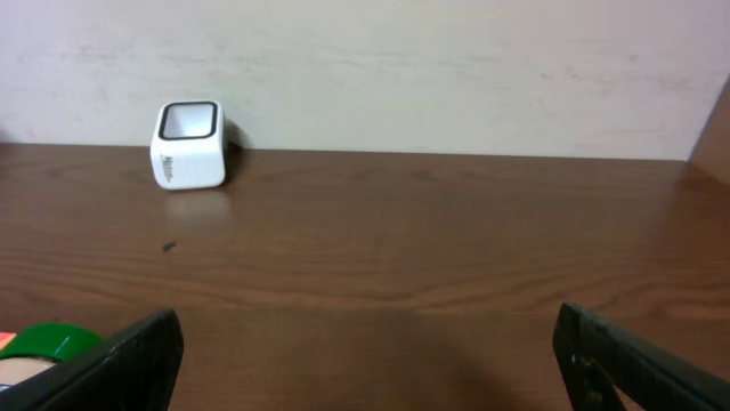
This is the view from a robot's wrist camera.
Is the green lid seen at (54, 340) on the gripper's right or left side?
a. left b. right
a. left
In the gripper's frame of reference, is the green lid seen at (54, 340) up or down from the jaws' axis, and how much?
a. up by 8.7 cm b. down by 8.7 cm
b. down by 8.7 cm
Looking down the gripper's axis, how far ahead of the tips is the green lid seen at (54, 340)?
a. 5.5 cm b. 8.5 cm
b. 8.5 cm
